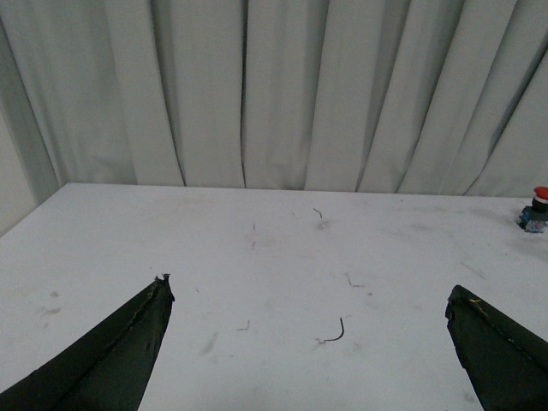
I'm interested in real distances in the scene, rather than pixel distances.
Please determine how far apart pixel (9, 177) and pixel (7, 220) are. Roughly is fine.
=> 0.07m
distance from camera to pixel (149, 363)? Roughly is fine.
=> 0.09m
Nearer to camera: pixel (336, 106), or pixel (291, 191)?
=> pixel (336, 106)
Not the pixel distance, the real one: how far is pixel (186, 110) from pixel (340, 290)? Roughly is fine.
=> 0.39m
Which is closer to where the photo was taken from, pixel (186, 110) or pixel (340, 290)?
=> pixel (340, 290)
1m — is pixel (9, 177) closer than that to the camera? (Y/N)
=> Y
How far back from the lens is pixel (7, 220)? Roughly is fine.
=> 0.56m
